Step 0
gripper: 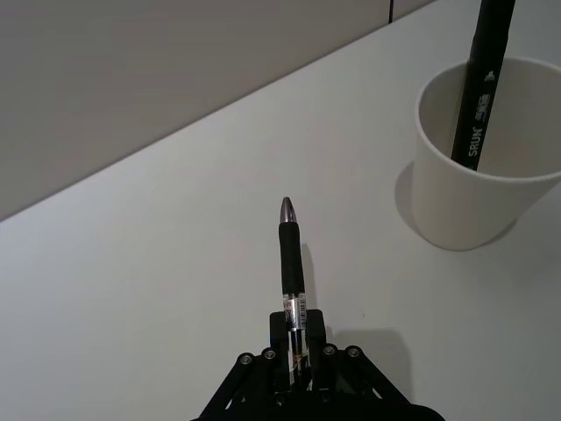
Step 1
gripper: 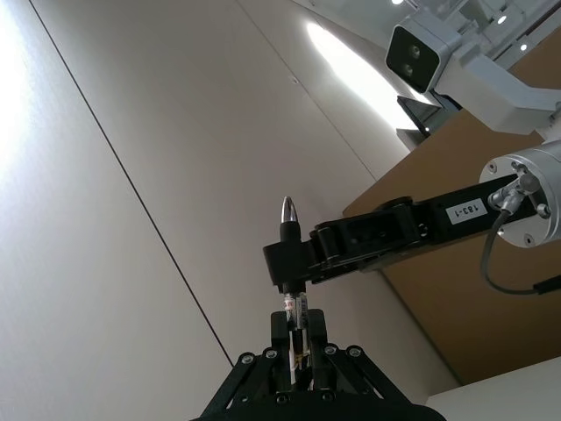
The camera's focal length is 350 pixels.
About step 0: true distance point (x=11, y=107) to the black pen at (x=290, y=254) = 270 mm
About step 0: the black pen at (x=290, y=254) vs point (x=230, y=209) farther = point (x=230, y=209)
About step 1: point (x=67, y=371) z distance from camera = 438 mm
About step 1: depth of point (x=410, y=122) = 2063 mm
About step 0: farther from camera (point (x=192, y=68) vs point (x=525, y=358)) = point (x=192, y=68)
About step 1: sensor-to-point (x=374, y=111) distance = 1772 mm
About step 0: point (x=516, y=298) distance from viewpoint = 231 mm
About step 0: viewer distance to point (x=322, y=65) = 374 mm
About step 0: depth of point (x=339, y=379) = 142 mm
